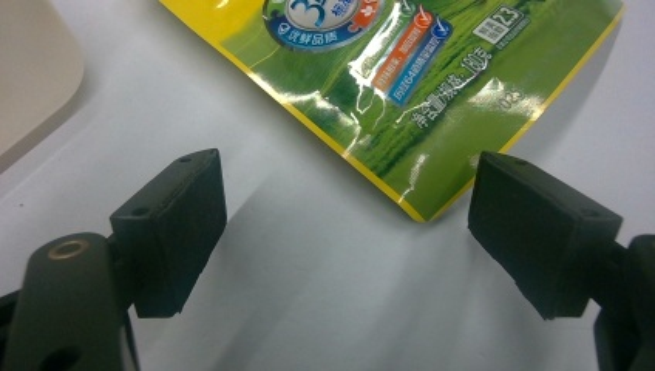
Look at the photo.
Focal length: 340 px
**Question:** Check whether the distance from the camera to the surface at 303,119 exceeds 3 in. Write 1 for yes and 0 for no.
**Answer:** 1

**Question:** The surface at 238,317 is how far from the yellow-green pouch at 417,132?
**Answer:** 2.9 in

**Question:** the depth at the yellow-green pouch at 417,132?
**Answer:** 3.9 in

